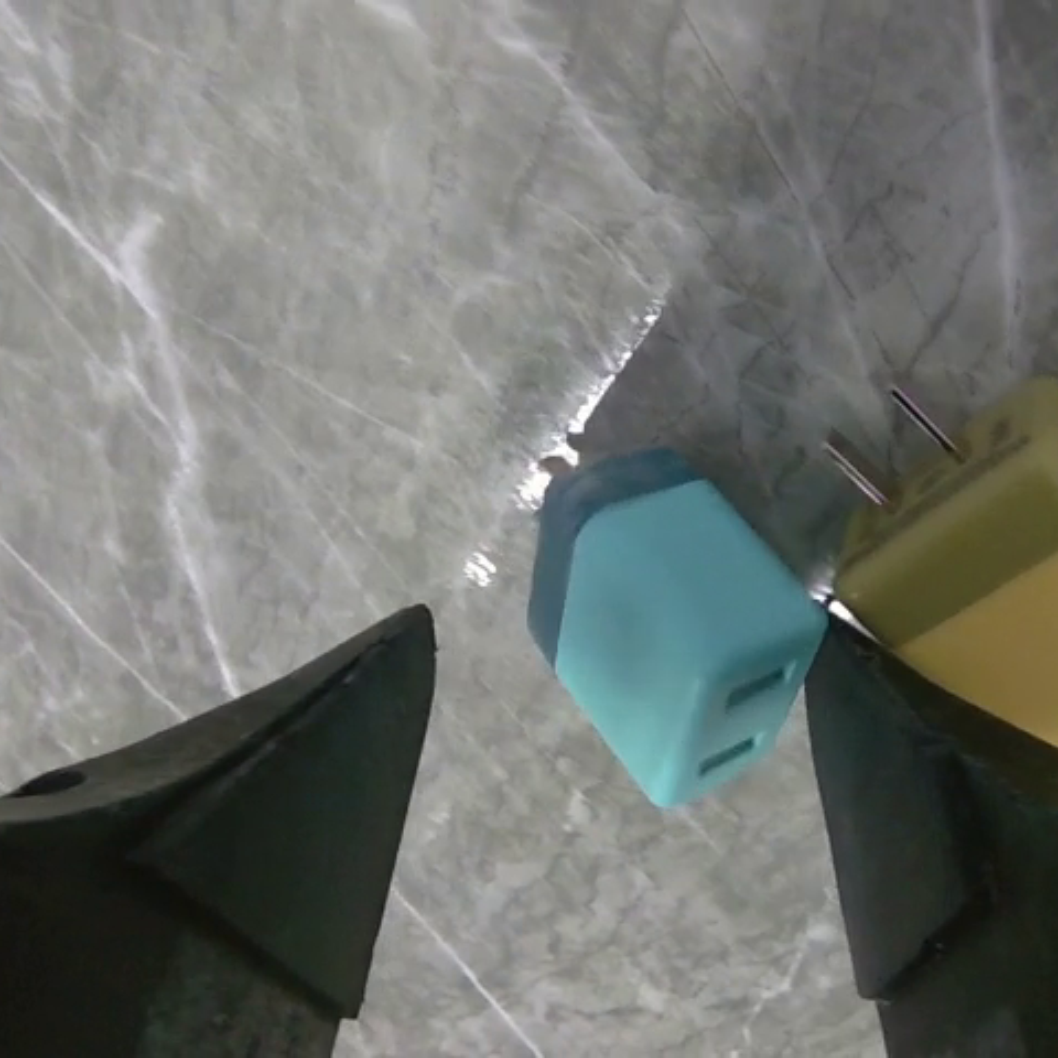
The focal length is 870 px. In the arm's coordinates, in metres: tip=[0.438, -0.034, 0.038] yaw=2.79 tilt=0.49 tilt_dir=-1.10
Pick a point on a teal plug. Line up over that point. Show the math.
Teal plug: pixel (675, 627)
Where the gripper would land: (614, 632)
Offset right in the image: about 0.018 m
Offset up in the image: about 0.020 m
Image right, in the arm's axes = (cos(yaw), sin(yaw)) = (cos(2.79), sin(2.79)) = (-0.939, 0.344)
Image up, in the arm's axes = (-sin(yaw), cos(yaw)) = (-0.344, -0.939)
Move = offset right * image right + offset up * image up = 0.018 * (-0.939, 0.344) + 0.020 * (-0.344, -0.939) = (-0.024, -0.013) m
New position = tip + move = (0.438, -0.034) + (-0.024, -0.013) = (0.414, -0.047) m
Length of the move = sqrt((-0.024)^2 + (-0.013)^2) = 0.027 m
Lined up already (within 0.02 m)? 0.027 >= 0.02, so no
